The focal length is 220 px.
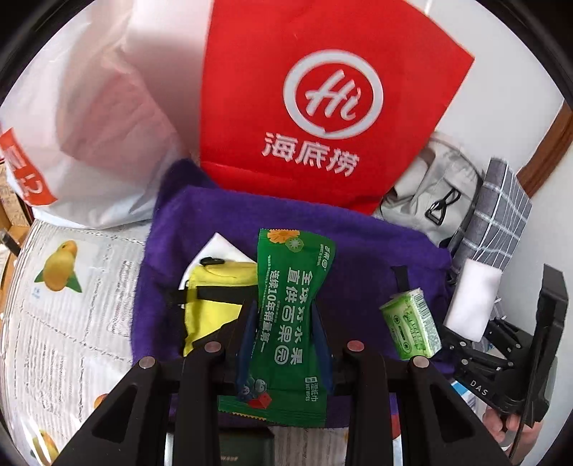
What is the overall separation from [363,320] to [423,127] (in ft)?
0.701

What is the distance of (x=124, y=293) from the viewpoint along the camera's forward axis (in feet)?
0.559

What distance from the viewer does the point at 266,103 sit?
156 mm

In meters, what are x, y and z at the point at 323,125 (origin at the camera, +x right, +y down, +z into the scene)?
(0.037, -0.110, 0.173)

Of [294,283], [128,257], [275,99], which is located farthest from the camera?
[128,257]

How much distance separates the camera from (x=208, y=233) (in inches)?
8.12

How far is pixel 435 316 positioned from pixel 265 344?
0.246m

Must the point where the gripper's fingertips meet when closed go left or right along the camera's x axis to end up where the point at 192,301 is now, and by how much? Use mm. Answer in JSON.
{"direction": "left", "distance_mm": 70}

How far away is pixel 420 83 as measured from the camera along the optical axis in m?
0.122

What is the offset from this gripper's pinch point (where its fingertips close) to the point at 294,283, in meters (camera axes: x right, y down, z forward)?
(0.006, -0.017, -0.019)

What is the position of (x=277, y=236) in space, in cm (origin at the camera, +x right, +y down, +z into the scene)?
(-0.3, -0.7, 12.6)

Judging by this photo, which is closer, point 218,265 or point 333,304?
point 218,265

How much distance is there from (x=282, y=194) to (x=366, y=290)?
0.148 metres

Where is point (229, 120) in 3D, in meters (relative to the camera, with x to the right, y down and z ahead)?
(-0.048, -0.116, 0.171)

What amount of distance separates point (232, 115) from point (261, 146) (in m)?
0.042

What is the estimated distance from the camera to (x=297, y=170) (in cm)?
21.9

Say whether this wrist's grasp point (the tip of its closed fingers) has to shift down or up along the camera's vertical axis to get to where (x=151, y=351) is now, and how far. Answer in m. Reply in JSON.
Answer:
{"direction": "down", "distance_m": 0.040}

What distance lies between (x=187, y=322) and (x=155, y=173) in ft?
0.485

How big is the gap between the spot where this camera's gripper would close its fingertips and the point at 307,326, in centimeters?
3.0

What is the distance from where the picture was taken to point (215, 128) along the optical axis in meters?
0.178

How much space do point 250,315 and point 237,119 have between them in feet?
0.546

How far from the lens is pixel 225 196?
0.217 m

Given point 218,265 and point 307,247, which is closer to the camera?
point 307,247

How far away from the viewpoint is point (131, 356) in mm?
145

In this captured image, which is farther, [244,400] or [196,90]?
[196,90]

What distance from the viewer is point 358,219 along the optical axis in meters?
0.255

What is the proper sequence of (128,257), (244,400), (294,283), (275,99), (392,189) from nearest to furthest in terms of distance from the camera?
(244,400)
(294,283)
(275,99)
(128,257)
(392,189)
